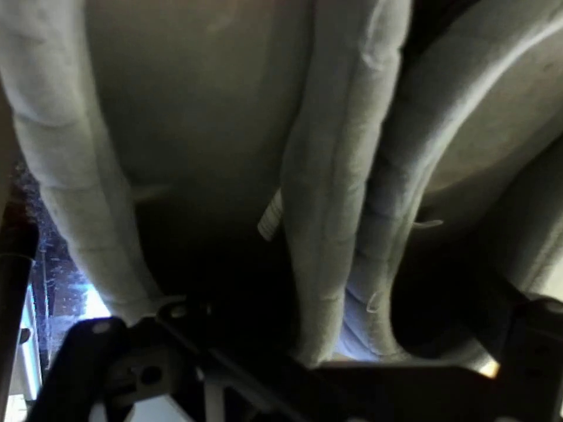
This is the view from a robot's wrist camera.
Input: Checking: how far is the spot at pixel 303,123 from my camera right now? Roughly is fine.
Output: About 117 millimetres.
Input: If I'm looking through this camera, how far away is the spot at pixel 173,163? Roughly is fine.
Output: Maybe 129 millimetres.
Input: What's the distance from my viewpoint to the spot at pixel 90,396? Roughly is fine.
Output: 82 millimetres from the camera.
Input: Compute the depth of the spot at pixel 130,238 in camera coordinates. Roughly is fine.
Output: I'd estimate 130 millimetres.
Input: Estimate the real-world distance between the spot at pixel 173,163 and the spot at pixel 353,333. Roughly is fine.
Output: Just about 92 millimetres.
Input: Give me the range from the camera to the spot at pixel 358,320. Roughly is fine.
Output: 156 millimetres, roughly.
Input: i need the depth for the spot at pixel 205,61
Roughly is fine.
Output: Roughly 99 millimetres.
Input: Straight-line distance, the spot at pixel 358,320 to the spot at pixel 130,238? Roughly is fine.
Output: That's roughly 84 millimetres.
